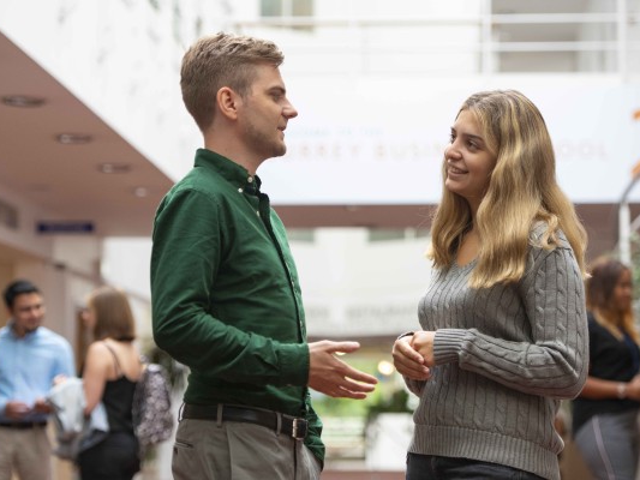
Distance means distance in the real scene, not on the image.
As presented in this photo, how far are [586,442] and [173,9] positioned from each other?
8.71 meters

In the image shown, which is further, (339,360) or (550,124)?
(550,124)

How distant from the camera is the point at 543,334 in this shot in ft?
10.0

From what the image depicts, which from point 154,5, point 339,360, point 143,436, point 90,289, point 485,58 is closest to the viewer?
point 339,360

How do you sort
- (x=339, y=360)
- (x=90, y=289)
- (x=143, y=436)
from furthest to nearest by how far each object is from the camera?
(x=90, y=289) > (x=143, y=436) > (x=339, y=360)

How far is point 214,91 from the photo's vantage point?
3.05 meters

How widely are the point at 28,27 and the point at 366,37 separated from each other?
322 inches

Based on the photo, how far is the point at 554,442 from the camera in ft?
10.3

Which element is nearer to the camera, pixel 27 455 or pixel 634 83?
pixel 27 455

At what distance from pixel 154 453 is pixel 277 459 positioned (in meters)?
15.3

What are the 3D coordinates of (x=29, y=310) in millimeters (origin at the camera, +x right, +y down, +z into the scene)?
(-1859, 449, 8861)

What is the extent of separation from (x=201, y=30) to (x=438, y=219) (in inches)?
473

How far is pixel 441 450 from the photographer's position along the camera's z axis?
3.12m

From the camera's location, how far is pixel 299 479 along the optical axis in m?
3.02

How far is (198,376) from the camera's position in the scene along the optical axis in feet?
9.74

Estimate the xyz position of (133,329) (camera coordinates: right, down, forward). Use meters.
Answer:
(-0.96, 0.46, 7.16)

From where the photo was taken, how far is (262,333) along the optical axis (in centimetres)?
294

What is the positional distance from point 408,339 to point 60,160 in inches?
378

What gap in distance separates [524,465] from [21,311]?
6.26m

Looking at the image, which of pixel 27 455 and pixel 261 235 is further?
pixel 27 455

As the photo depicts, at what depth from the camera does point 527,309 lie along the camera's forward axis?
3.08 meters

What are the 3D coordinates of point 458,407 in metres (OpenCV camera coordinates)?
(0.31, 0.38, 3.12)

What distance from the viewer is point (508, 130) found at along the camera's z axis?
3.20 metres
